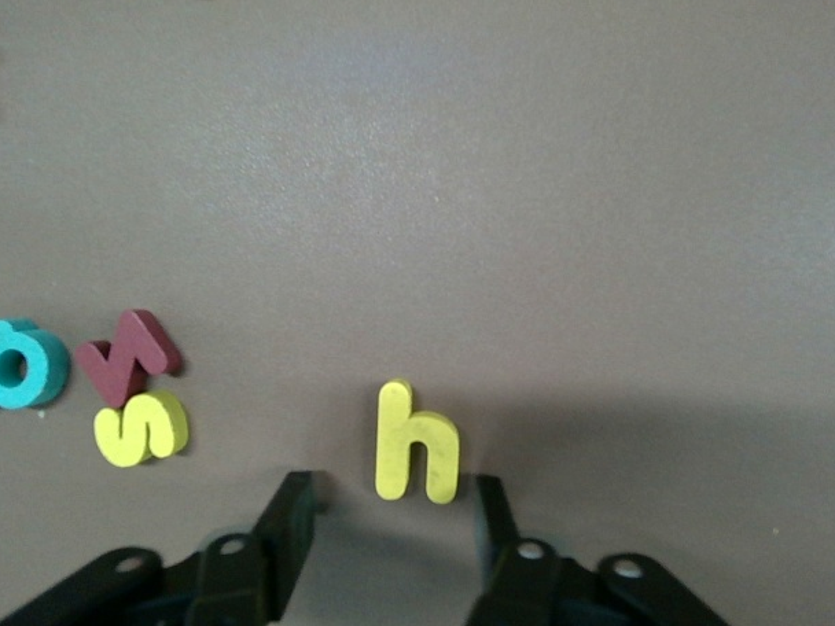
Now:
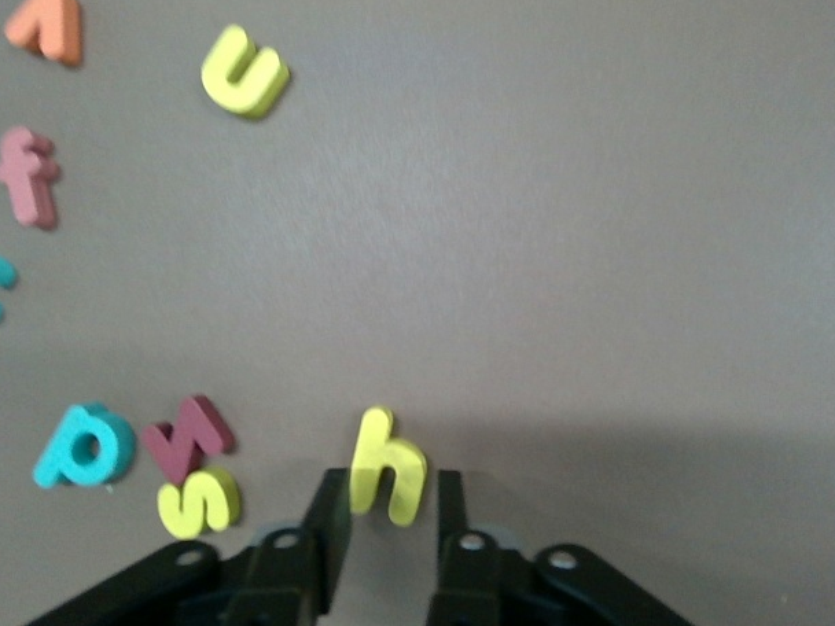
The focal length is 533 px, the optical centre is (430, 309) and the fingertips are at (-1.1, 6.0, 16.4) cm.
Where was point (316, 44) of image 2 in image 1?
out of view
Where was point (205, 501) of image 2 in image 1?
[148, 427]
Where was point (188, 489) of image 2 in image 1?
[129, 413]
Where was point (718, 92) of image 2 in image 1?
out of view
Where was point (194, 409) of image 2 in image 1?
[135, 324]
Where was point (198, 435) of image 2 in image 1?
[140, 353]
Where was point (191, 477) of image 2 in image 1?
[132, 400]
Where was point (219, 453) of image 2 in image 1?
[164, 374]
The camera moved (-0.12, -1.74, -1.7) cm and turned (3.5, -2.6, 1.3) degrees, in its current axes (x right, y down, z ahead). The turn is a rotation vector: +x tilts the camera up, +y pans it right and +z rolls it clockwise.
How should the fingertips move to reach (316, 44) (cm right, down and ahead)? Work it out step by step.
Same point in image 1: out of view, so can't triangulate
Depth: about 18.2 cm
Right of the camera = (x - centre x) * depth / focal length = (316 - 430) * 18.2 / 533 = -3.9 cm
Down from the camera = (y - centre y) * depth / focal length = (44 - 309) * 18.2 / 533 = -9.0 cm
Offset = (right, down, depth) - fingertips = (-3.9, -9.0, 18.2) - (-1.1, 6.0, 16.4) = (-2.8, -15.0, 1.8) cm
Between the fingers? no
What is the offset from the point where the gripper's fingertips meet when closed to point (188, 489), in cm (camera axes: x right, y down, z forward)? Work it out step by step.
Same point in image 1: (129, 413)
Lens distortion: small
With the camera's turn undone = (129, 413) rotated by (-3.5, 2.6, -1.3) degrees = (159, 451)
Disparity in y = 451 - 489 = -38 px
Pixels from centre = 451 - 309 = 142 px
Depth = (focal length * move down - pixels from centre * move ahead) / disparity = (533 * (-1.74) - 142 * (-1.7)) / (-38) = (-927.42 - (-241.4)) / (-38) = -686.02 / (-38) = 18.1 cm
Right of the camera = (x - centre x) * depth / focal length = (188 - 430) * 18.1 / 533 = -8.2 cm
Down from the camera = (y - centre y) * depth / focal length = (489 - 309) * 18.1 / 533 = 6.1 cm
Offset = (right, down, depth) - fingertips = (-8.2, 6.1, 18.1) - (-1.1, 6.0, 16.4) = (-7.1, 0.1, 1.7) cm
Between the fingers? no
